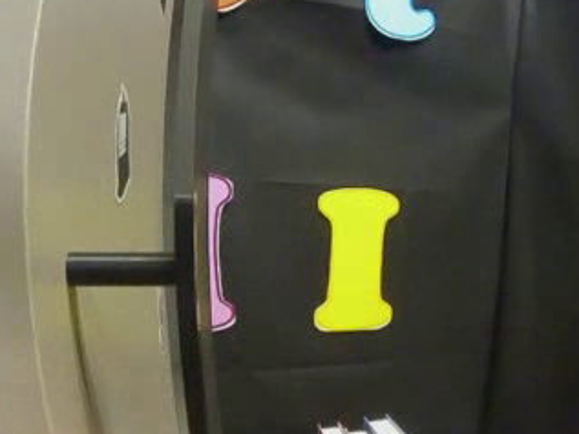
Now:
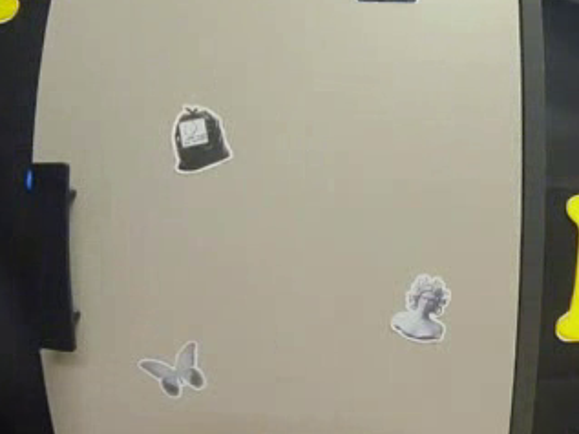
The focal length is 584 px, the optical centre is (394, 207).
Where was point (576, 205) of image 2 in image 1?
[328, 200]
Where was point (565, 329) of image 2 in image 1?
[322, 319]
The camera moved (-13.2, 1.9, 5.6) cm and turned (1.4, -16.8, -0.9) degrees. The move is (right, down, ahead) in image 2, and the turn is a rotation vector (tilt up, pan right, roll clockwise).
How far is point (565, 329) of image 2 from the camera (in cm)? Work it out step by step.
Match in image 1: (322, 319)
Lens distortion: too large to triangulate
Estimated depth: about 99.6 cm
